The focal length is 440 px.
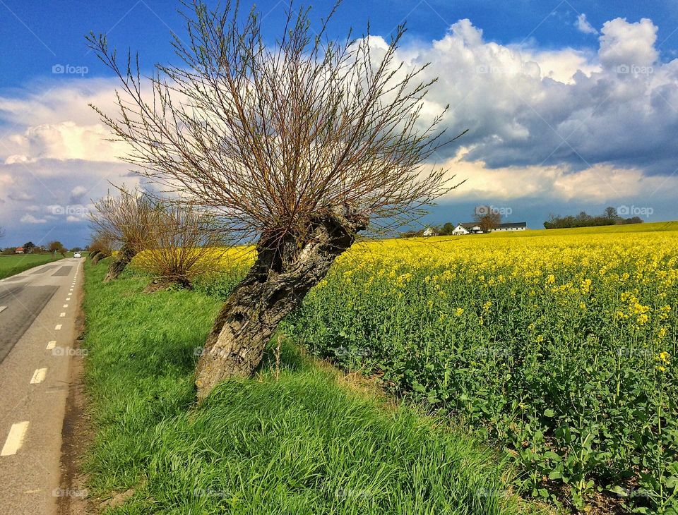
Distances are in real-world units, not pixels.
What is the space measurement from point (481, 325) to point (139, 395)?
500 centimetres

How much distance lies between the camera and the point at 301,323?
28.6 feet

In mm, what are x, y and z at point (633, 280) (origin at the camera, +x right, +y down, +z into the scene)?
(6596, 515, 9859)

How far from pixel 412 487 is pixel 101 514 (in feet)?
7.79

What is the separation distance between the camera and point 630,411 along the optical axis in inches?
150

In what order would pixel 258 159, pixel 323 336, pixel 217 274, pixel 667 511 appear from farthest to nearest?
1. pixel 217 274
2. pixel 323 336
3. pixel 258 159
4. pixel 667 511

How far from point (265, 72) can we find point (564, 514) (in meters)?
4.65

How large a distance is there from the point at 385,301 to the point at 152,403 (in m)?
4.75

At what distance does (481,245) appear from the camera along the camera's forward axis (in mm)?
26500

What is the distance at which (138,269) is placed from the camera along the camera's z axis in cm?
1925

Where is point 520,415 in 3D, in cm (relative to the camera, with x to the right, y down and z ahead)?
(203, 177, 491)

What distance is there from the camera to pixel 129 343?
307 inches

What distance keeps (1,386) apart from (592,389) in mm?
7710

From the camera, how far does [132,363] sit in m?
6.58

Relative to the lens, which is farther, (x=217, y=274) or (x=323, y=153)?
(x=217, y=274)

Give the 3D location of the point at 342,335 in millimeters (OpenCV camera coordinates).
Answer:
(61, 1231, 6938)

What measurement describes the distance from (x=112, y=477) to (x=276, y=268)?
2.59 meters

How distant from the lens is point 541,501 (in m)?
3.58

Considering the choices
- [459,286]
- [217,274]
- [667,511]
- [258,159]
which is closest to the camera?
[667,511]

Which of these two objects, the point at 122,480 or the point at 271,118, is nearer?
the point at 122,480

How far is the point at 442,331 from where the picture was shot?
20.8 ft

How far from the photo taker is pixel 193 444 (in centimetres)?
378

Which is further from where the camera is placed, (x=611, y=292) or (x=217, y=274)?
(x=217, y=274)
